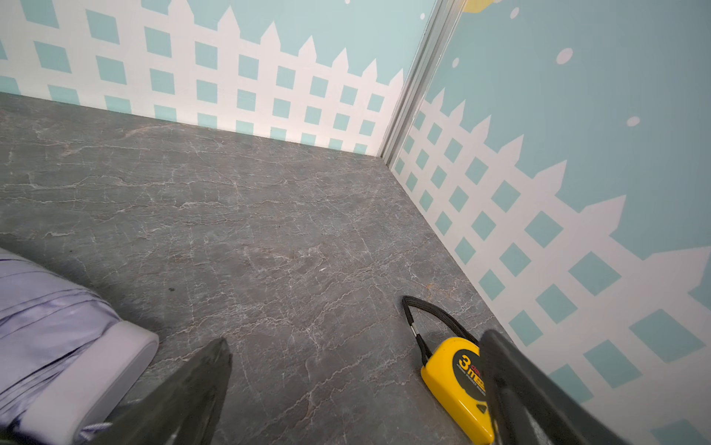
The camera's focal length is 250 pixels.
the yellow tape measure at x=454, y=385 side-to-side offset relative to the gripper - 7.7 centimetres right.
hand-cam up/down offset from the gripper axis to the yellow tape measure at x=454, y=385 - 10.1 centimetres down.
